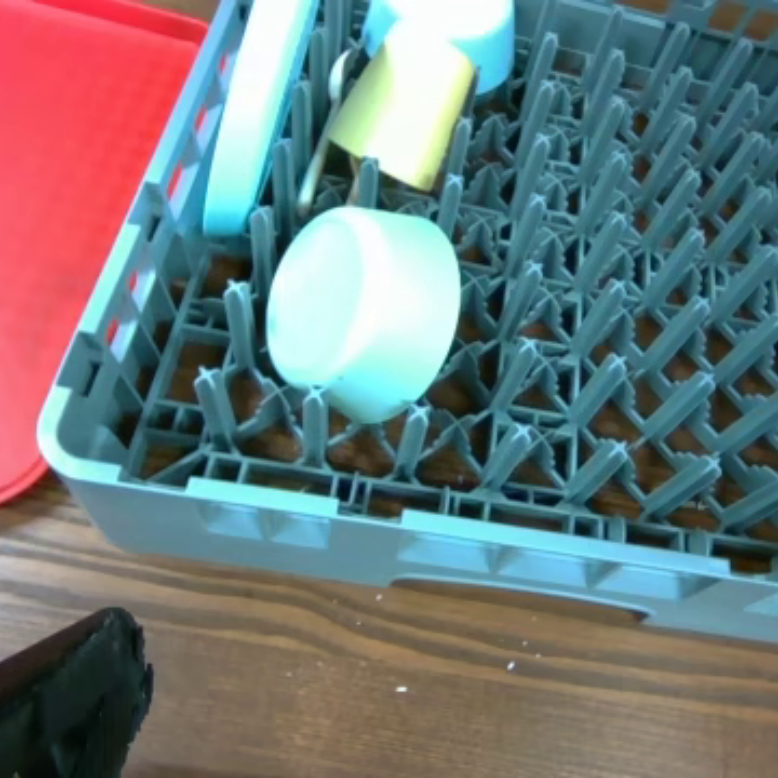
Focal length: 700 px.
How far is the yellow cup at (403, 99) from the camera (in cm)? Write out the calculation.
True size ≈ 6.1 cm
Endpoints: (362, 78), (453, 124)
Size in the image = √((453 − 362)² + (124 − 78)²) = 102 px
Distance from the camera = focal length × true size / size in the image = 700 × 6.1 / 102 = 41.9 cm
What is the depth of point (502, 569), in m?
0.349
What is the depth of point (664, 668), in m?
0.406
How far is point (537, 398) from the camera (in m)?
0.461
